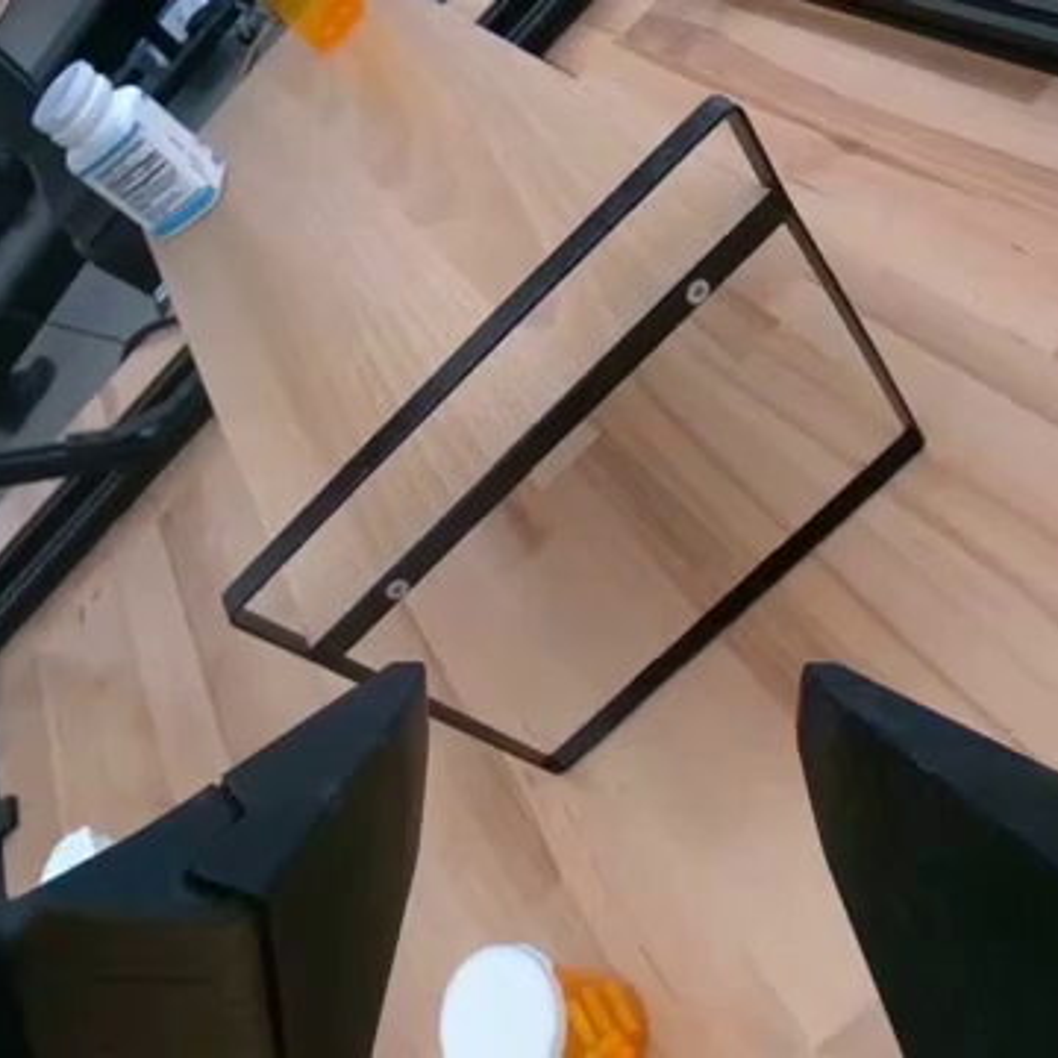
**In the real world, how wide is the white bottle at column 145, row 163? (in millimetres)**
The white bottle at column 145, row 163 has a width of 54 millimetres.

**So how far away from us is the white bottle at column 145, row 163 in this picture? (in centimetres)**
The distance from the camera to the white bottle at column 145, row 163 is 48.6 centimetres.

